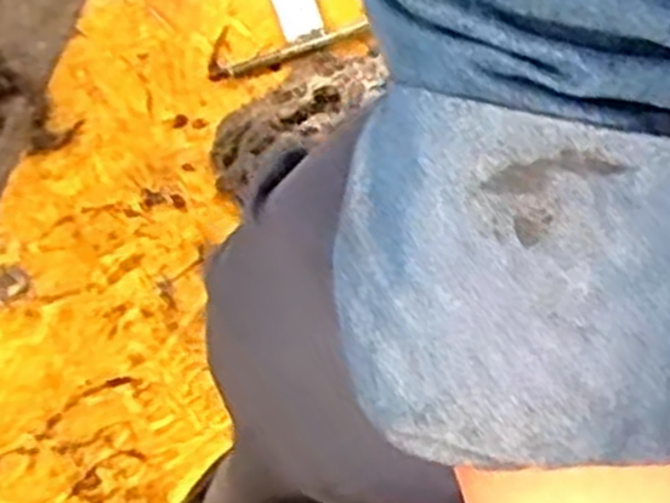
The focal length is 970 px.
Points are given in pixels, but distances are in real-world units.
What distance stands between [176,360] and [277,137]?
0.18m

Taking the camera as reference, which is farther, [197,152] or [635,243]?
[197,152]

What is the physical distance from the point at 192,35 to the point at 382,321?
25.11 inches

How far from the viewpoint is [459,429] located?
19.8 cm

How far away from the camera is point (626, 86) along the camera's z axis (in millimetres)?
173

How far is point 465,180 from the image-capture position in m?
0.19

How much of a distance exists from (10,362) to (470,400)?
0.60m

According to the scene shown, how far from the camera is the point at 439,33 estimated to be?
0.18 metres

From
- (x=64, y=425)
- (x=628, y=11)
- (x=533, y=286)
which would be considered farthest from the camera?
(x=64, y=425)

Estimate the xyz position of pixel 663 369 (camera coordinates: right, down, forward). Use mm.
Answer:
(65, 23, 187)

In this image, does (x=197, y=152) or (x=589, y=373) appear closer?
(x=589, y=373)

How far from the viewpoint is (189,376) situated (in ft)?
2.40

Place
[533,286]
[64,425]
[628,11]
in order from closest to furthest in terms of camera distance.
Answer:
[628,11]
[533,286]
[64,425]

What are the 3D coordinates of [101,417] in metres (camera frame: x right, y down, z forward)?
(-0.166, 0.119, 0.721)

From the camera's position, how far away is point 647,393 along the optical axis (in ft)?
0.62

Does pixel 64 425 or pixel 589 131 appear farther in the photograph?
pixel 64 425

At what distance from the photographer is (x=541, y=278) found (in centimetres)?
18.6

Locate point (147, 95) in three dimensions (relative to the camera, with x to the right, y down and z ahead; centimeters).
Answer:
(-15.0, -12.6, 80.2)

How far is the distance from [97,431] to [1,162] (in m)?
0.23

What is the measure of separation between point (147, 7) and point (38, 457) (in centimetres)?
36.4

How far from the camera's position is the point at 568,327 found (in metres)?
0.19

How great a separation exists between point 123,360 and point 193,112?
0.667ft

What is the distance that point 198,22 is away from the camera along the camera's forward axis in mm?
807
